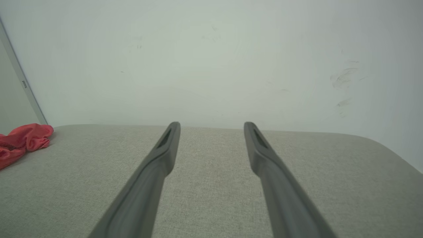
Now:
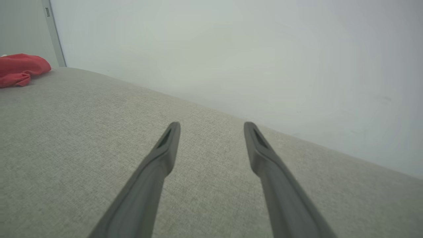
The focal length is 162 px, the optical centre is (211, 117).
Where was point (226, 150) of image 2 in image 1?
[190, 145]
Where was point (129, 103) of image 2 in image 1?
[127, 137]
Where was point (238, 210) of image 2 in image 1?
[197, 165]
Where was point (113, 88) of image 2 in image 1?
[110, 132]
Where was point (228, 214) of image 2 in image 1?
[193, 168]
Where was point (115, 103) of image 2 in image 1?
[118, 140]
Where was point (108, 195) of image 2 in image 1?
hidden
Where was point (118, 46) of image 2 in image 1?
[97, 98]
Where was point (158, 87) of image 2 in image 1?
[137, 122]
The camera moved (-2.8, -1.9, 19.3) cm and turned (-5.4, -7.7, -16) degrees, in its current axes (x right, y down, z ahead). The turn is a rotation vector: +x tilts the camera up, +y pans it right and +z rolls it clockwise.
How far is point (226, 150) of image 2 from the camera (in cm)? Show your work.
In image 1: (190, 145)
Lens distortion: small
Without the rotation = (190, 145) rotated by (5.4, 7.7, 16) degrees = (207, 126)
Parallax in y = 126 - 150 = -24 px
Pixels from centre = 126 - 117 = 9 px
Depth = (focal length * move down - pixels from centre * move ahead) / parallax = (162 * (-1.9) - 9 * 19.3) / (-24) = (-307.8 - 173.7) / (-24) = -481.5 / (-24) = 20.1 cm
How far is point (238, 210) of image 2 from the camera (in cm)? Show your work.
In image 1: (197, 165)
Lens distortion: small
Without the rotation = (197, 165) rotated by (5.4, 7.7, 16) degrees = (208, 146)
Parallax in y = 146 - 210 = -64 px
Pixels from centre = 146 - 117 = 29 px
Depth = (focal length * move down - pixels from centre * move ahead) / parallax = (162 * (-1.9) - 29 * 19.3) / (-64) = (-307.8 - 559.7) / (-64) = -867.5 / (-64) = 13.6 cm
